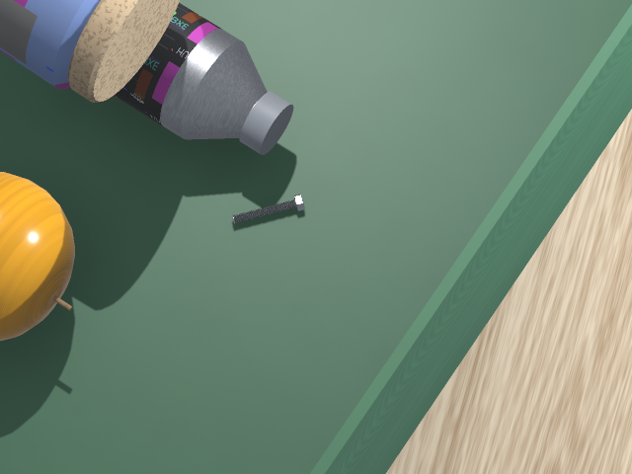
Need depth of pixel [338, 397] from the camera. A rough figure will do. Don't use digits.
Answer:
Forty-four inches
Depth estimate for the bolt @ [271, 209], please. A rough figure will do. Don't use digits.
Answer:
Forty-six inches
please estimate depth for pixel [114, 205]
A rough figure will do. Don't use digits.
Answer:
Forty-six inches
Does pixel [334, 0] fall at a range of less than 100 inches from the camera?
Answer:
Yes
